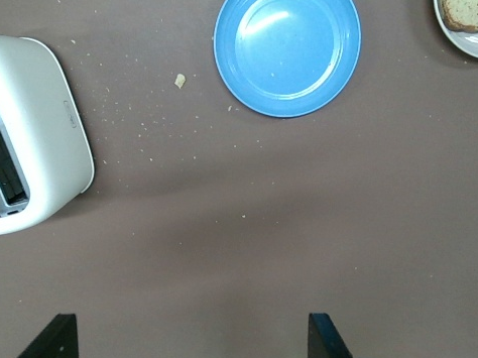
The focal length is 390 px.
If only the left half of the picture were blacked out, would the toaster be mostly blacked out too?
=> yes
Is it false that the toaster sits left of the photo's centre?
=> no
